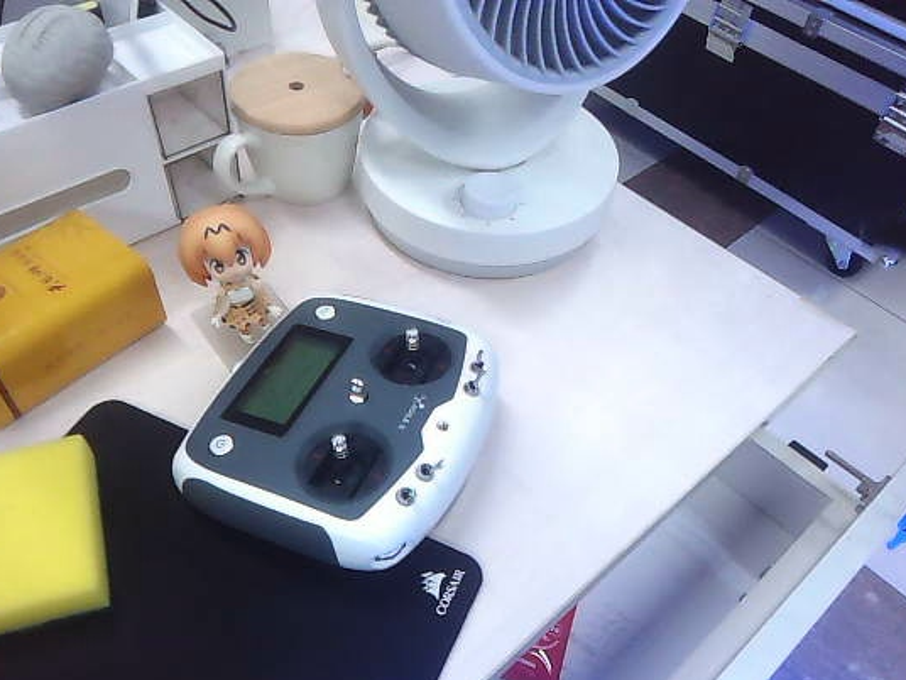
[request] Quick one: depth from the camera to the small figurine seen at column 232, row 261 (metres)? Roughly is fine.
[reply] Roughly 0.48 metres.
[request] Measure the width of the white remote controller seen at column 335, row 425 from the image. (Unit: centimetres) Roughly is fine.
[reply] About 16 centimetres.
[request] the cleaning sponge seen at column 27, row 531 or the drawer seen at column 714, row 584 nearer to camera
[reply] It's the cleaning sponge.
